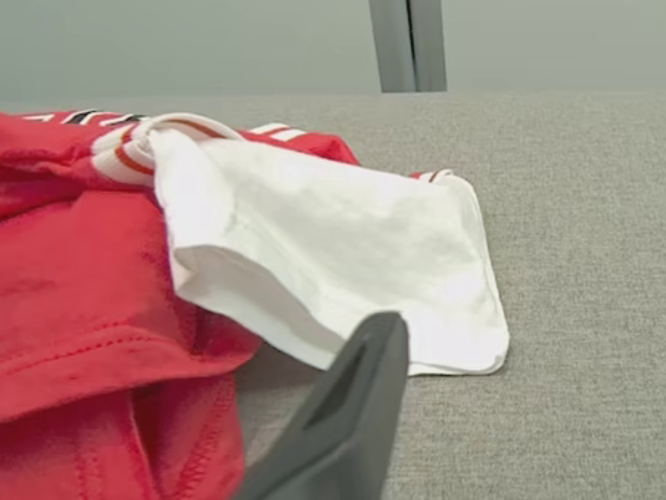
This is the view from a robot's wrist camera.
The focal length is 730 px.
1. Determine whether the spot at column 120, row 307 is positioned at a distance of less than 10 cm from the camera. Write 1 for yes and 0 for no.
0
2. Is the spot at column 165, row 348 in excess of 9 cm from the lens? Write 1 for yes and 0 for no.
1
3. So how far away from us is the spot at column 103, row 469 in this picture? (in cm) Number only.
20.4
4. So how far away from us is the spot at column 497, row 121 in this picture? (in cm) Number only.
41.8
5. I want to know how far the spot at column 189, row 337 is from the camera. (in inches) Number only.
9.2
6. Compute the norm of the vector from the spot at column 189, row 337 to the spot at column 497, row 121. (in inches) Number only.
9.9
